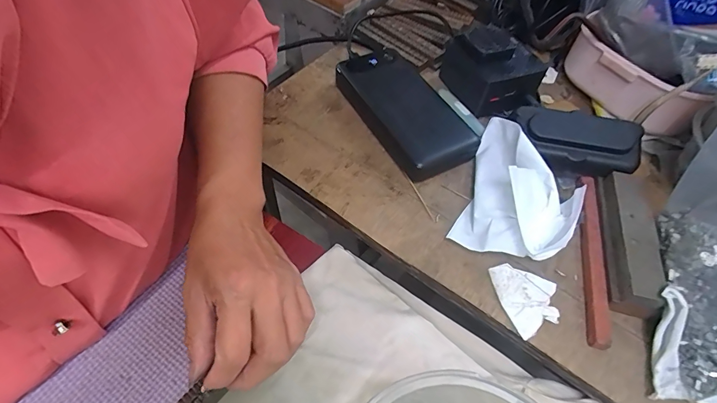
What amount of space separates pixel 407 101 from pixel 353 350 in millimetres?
221

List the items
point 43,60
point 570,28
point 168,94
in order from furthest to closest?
1. point 570,28
2. point 168,94
3. point 43,60

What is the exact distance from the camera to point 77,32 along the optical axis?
165 mm

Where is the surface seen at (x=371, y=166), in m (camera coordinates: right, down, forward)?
(0.012, -0.032, 0.352)

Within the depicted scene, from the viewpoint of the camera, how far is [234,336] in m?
0.22

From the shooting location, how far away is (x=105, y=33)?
0.17 meters

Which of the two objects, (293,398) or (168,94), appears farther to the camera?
(293,398)

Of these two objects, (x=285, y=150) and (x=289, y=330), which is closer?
(x=289, y=330)

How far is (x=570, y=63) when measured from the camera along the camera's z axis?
426 millimetres

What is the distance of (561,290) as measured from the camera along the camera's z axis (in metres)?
0.29

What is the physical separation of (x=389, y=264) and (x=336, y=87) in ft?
0.63

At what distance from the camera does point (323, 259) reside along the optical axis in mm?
326

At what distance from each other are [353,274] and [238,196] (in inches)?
4.40

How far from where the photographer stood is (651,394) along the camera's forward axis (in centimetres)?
24.9

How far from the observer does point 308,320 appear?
26.7 cm

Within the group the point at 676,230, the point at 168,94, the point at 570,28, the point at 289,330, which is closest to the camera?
the point at 168,94

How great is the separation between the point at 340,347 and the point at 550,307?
15.3 centimetres

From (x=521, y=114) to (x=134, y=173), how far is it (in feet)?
0.99

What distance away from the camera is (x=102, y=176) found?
0.19 m

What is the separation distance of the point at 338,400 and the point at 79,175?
0.673 ft

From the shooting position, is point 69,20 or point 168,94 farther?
point 168,94

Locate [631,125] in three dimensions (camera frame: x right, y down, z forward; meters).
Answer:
(0.231, -0.064, 0.326)

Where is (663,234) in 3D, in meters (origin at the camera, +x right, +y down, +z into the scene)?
(0.235, 0.026, 0.297)
